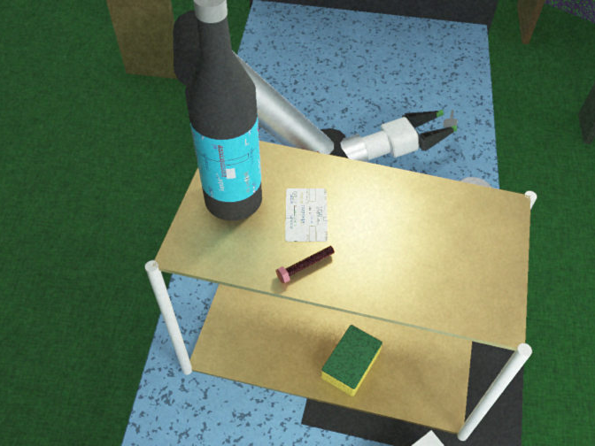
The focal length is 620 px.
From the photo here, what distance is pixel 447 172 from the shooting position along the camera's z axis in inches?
50.32

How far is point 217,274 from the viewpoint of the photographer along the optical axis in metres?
0.754

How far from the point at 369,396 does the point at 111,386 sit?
48.14 inches

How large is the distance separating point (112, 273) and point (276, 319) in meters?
1.292

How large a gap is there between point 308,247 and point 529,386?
4.873 feet

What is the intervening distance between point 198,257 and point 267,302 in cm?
34.0

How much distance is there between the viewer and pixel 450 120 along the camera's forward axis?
1.212 m

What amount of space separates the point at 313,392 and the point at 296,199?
0.348 meters

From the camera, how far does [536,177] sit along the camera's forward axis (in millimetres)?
2488

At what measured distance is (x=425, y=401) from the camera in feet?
3.225

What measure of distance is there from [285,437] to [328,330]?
0.192 metres

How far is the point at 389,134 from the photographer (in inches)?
46.76

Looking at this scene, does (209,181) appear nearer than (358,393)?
Yes

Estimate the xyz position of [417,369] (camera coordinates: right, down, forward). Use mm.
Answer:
(199, 243, 1015)

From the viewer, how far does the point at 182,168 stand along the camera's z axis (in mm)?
2493

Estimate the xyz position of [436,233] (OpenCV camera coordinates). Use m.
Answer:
(0.180, 0.013, 0.793)

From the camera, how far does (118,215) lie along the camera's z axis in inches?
92.67

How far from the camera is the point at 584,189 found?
2.452m

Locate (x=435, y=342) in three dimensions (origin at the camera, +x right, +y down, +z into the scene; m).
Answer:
(0.235, 0.203, 1.044)

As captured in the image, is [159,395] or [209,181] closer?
[209,181]
